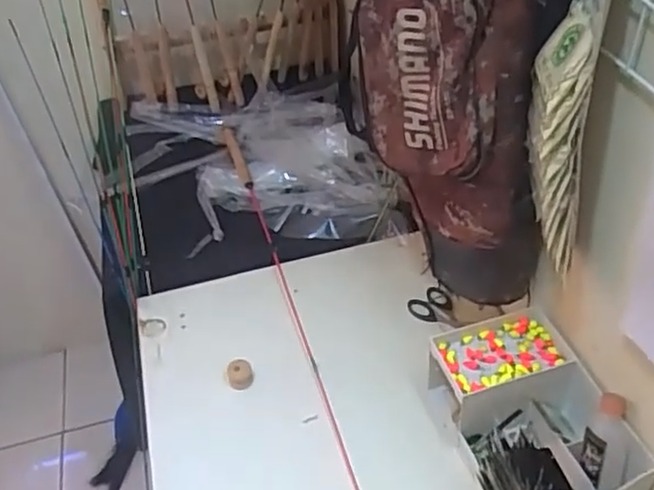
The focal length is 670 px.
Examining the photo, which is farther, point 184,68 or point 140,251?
point 184,68

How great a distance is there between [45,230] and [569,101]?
4.358 feet

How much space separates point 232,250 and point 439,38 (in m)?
0.53

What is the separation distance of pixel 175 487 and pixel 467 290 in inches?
16.49

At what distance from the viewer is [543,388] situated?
0.74 meters

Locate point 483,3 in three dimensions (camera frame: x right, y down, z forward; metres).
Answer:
(0.140, -0.217, 0.600)

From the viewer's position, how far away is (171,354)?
93.7 centimetres

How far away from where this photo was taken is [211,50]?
1433mm

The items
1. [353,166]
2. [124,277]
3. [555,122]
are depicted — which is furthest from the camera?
[353,166]

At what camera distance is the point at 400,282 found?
0.98 m

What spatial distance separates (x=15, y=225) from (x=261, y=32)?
0.73 metres

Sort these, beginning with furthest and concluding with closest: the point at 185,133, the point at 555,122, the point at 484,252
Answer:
the point at 185,133 → the point at 484,252 → the point at 555,122

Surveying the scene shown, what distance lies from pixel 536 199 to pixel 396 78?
19.0 cm

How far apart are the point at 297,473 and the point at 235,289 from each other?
0.31 meters

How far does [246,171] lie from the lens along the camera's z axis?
46.08 inches

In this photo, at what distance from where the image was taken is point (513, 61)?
0.64 m

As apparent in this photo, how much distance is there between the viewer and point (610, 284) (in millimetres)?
655

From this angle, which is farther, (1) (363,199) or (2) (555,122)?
(1) (363,199)

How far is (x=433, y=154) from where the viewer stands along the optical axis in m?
0.72

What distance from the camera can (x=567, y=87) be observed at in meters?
0.56

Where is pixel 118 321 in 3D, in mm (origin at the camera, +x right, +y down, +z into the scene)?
(-312, 115, 1005)

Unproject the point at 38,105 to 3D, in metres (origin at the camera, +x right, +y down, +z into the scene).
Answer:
(-0.578, -0.279, 1.342)

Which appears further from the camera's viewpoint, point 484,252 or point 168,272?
point 168,272
